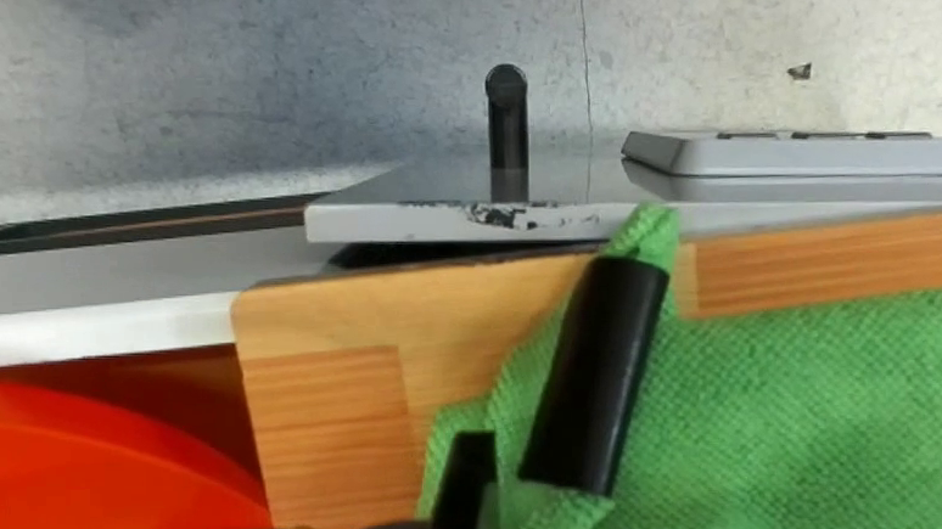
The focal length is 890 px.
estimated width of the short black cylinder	2.0 cm
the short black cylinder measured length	5.2 cm
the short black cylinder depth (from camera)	19.3 cm
